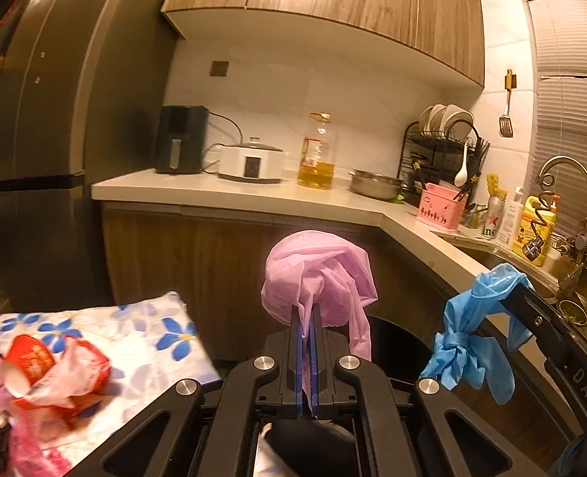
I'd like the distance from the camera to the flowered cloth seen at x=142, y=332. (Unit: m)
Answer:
Estimated at 0.355 m.
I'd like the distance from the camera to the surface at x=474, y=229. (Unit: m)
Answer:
Estimated at 0.924 m.
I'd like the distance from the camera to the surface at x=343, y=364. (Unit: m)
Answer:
Estimated at 0.075 m.
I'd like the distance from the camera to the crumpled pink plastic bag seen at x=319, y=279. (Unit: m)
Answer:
Estimated at 0.118 m.
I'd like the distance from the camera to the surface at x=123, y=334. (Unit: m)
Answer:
Estimated at 0.338 m.
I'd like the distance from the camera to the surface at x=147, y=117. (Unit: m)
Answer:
Estimated at 0.948 m.
